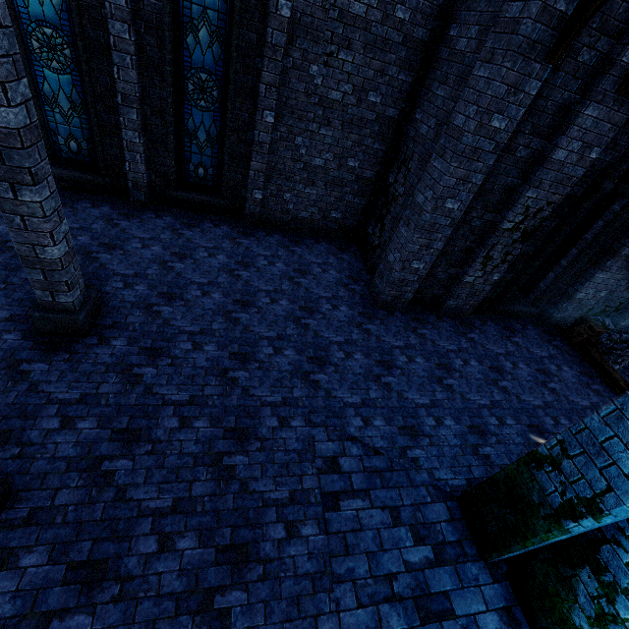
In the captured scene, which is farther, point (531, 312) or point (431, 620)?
point (531, 312)

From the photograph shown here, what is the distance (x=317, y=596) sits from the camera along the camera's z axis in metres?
3.67

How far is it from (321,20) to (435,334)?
7.42 m

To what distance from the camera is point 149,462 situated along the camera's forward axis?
13.8 feet

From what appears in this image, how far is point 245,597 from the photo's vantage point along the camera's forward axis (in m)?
3.50

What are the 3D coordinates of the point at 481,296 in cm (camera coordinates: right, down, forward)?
(443, -48, 837)

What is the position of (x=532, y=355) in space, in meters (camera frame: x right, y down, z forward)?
(5.81, 1.09, 8.39)

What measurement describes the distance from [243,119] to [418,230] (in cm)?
514

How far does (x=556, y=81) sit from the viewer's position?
5328mm

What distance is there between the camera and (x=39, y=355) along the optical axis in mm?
4891

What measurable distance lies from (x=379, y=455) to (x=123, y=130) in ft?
29.3

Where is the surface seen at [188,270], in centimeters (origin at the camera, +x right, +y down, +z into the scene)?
(-291, -101, 725)

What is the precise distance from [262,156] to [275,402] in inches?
249

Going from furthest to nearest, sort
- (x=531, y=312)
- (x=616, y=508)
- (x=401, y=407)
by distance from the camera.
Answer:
1. (x=531, y=312)
2. (x=401, y=407)
3. (x=616, y=508)

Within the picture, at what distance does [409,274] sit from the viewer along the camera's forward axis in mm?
7477

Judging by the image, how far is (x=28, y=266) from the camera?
14.3 ft

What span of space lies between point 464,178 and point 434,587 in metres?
6.54

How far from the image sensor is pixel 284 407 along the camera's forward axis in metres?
5.34

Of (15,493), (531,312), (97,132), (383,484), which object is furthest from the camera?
(531,312)

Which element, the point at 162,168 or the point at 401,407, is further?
the point at 162,168

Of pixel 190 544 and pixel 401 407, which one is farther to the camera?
pixel 401 407

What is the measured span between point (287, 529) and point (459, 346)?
5.82 metres

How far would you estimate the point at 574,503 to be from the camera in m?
3.36
